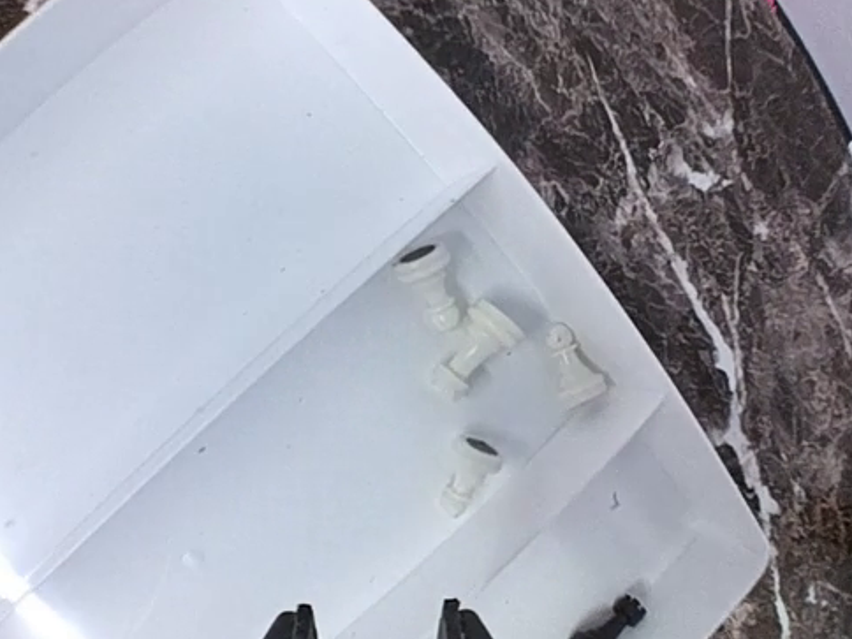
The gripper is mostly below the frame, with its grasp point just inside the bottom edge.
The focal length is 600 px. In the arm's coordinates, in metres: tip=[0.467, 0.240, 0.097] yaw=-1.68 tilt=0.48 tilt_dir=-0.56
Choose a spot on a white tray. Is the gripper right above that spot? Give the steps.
White tray: at (134, 418)
Going straight down, the gripper lands at: (318, 506)
Gap right in the picture ~ -0.051 m
Gap up in the picture ~ 0.027 m
Picture right, in the arm's axes = (cos(yaw), sin(yaw)) = (cos(-1.68), sin(-1.68)) = (-0.109, -0.994)
Picture up, in the arm's axes = (-sin(yaw), cos(yaw)) = (0.994, -0.109)
Move = gap right * picture right + gap up * picture up = -0.051 * (-0.109, -0.994) + 0.027 * (0.994, -0.109) = (0.032, 0.048) m
New position = tip + move = (0.467, 0.240) + (0.032, 0.048) = (0.499, 0.288) m
Length of the move = sqrt(0.032**2 + 0.048**2) = 0.058 m
Lined up (within 0.02 m)? 0.058 >= 0.02, so no
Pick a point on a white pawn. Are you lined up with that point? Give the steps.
White pawn: at (580, 382)
Going straight down, the gripper lands at: (318, 506)
Gap right in the picture ~ 0.078 m
Gap up in the picture ~ 0.034 m
Picture right, in the arm's axes = (cos(yaw), sin(yaw)) = (cos(-1.68), sin(-1.68)) = (-0.109, -0.994)
Picture up, in the arm's axes = (-sin(yaw), cos(yaw)) = (0.994, -0.109)
Move = gap right * picture right + gap up * picture up = 0.078 * (-0.109, -0.994) + 0.034 * (0.994, -0.109) = (0.025, -0.081) m
New position = tip + move = (0.467, 0.240) + (0.025, -0.081) = (0.492, 0.159) m
Length of the move = sqrt(0.025**2 + (-0.081)**2) = 0.085 m
Lined up (within 0.02 m)? 0.085 >= 0.02, so no
